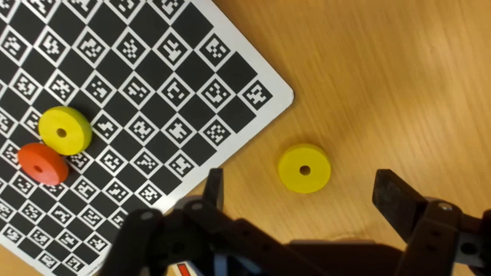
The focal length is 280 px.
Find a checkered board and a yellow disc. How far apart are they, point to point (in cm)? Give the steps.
Checkered board: pixel (215, 92), depth: about 18.9 cm
Yellow disc: pixel (295, 180), depth: about 20.0 cm
Offset across the image: about 8.3 cm
Depth offset = 20.0 - 18.9 = 1.1 cm
Straight-line distance = sqrt(offset across the image^2 + depth offset^2) = sqrt(8.3^2 + 1.1^2) = 8.4 cm
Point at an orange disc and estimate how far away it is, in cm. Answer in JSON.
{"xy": [40, 159], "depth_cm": 20.4}
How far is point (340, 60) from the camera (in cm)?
18.0
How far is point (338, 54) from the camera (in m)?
0.179
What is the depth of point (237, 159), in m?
0.213
